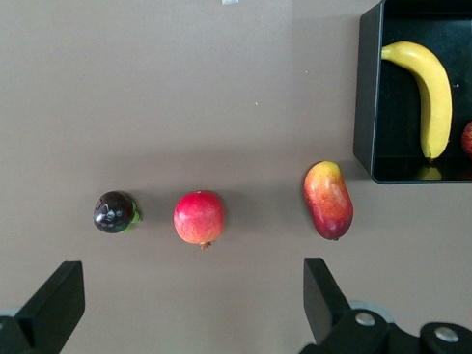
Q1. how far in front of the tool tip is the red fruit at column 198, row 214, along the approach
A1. That'd be 36.6 cm.

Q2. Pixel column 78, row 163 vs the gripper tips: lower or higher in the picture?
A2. In the picture, pixel column 78, row 163 appears higher than the gripper tips.

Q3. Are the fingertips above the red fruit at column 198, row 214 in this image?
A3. No.

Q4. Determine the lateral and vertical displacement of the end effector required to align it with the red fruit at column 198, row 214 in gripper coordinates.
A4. Move 2.0 cm left and 9.6 cm down.

